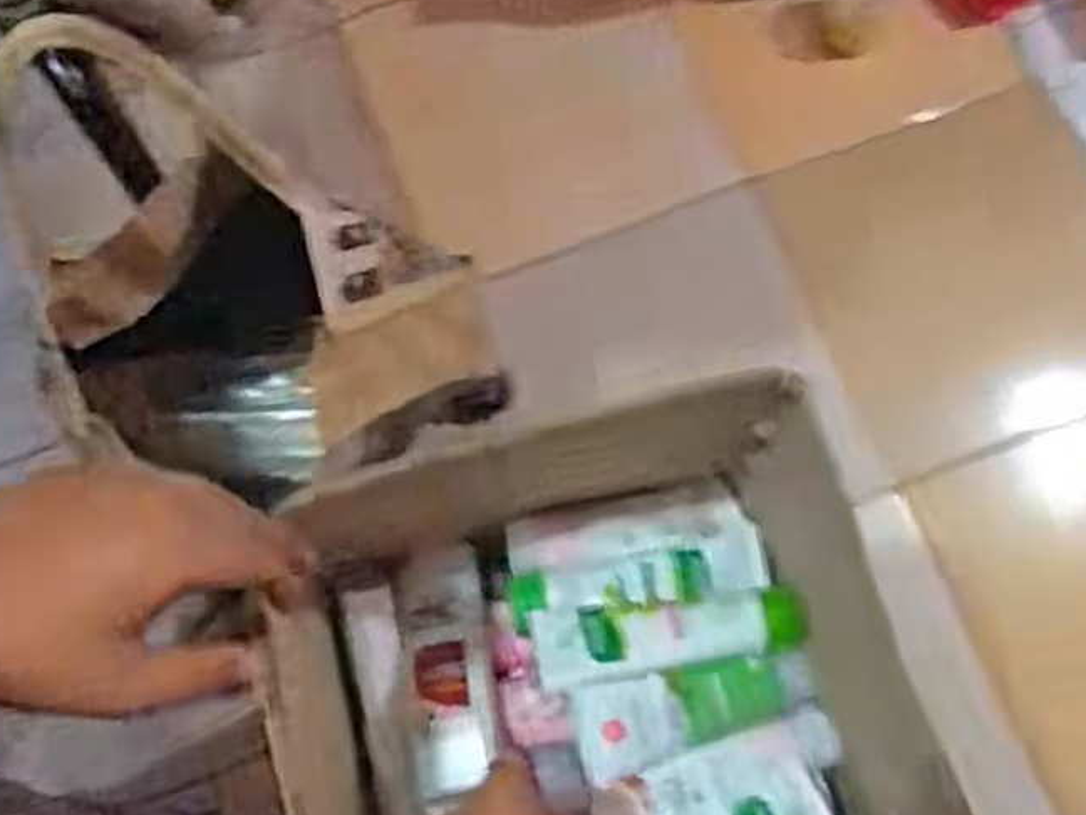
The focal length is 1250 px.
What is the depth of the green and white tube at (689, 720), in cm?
74.9
